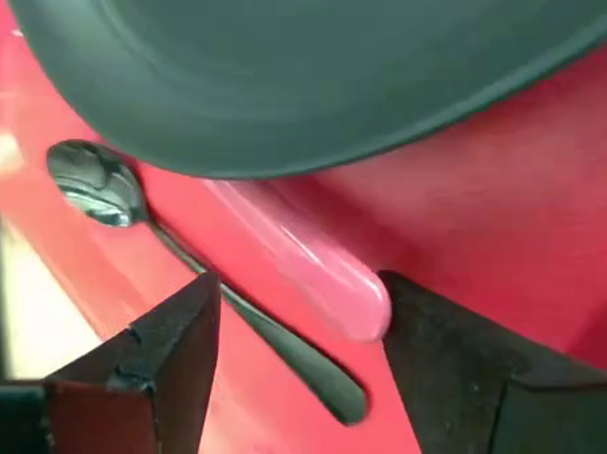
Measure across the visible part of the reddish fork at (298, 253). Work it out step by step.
Real span ~ 1.6 cm
Edge pixels: (280, 271), (322, 231)
Span in the image = sqrt((322 - 280)**2 + (271 - 231)**2) = 58 px
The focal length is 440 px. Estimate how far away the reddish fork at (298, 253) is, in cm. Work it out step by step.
Distance = focal length * real span / span in the image = 440 * 1.6 / 58 = 12.1 cm
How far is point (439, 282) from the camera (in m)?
0.104
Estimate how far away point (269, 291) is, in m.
0.146
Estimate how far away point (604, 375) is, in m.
0.059
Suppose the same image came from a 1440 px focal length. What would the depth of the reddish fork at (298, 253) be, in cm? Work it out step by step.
Distance = focal length * real span / span in the image = 1440 * 1.6 / 58 = 39.7 cm
